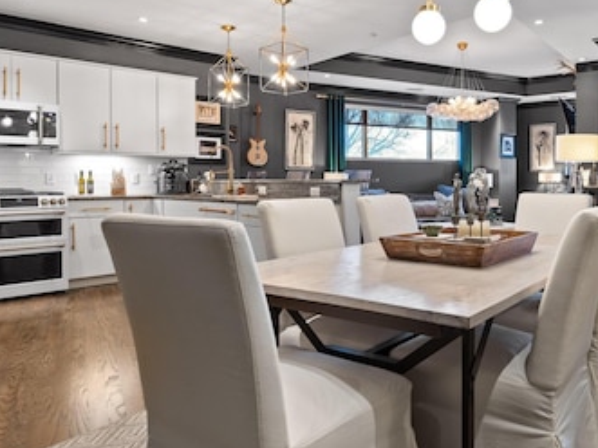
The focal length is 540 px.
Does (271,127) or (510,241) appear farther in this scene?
(271,127)

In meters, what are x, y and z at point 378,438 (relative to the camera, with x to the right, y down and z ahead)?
(0.21, 0.55, 1.44)

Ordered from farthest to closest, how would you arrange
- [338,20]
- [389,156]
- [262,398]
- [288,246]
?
[389,156] > [338,20] > [288,246] > [262,398]

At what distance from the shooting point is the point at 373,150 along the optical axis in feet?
32.6

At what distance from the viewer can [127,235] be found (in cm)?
126

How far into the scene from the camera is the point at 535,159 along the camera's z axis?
10.7 m

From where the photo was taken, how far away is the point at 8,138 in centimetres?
519

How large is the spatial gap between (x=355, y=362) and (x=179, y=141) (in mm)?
5049

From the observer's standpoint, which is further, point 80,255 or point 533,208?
point 80,255

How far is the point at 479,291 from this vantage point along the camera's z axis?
1.53 metres

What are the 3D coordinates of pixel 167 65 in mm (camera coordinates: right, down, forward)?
(-1474, -1823, 6364)

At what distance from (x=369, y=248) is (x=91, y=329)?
2490 millimetres

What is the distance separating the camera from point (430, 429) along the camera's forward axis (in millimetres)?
1707

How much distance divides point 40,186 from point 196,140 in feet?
5.44

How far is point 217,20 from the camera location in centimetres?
519

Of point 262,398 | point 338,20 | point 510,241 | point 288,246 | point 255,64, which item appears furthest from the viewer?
point 255,64

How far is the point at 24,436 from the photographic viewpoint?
2.50 meters

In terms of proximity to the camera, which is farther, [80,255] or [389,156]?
[389,156]

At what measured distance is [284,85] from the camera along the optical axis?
4.68 metres

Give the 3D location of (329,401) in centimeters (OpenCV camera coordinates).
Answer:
(9, 45, 141)

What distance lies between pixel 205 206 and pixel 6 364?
205 cm

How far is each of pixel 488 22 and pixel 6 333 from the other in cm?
376

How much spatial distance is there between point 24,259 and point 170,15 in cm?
253
